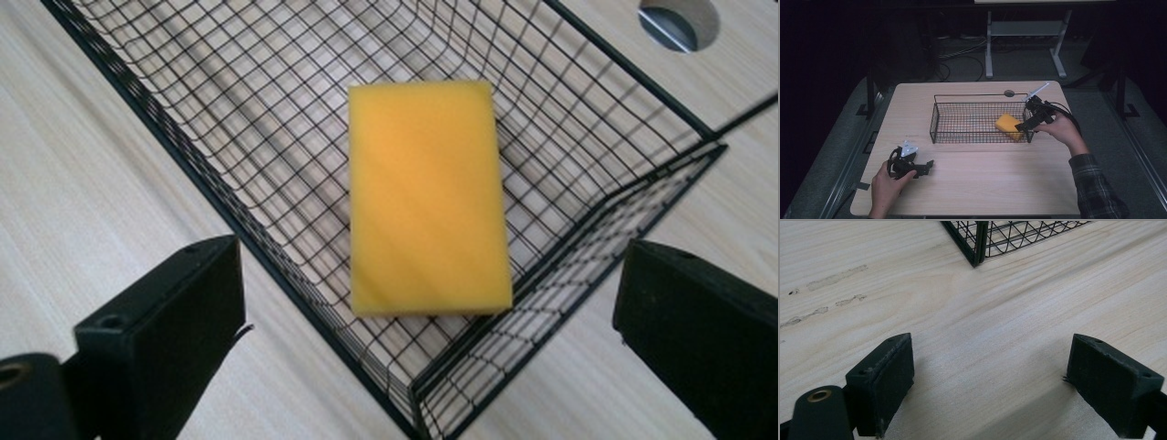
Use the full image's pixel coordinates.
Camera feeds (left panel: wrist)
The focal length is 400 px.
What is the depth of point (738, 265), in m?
0.207
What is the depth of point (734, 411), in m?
0.062
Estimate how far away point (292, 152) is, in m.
0.219
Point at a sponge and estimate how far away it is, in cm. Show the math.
Location: (426, 195)
Opposite edges: (425, 83), (432, 314)
Apparent span = √((432 − 425)² + (314 − 83)²) = 231 px
Physical span ≈ 9.9 cm
Distance = focal length × physical span / apparent span = 400 × 9.9 / 231 = 17.1 cm
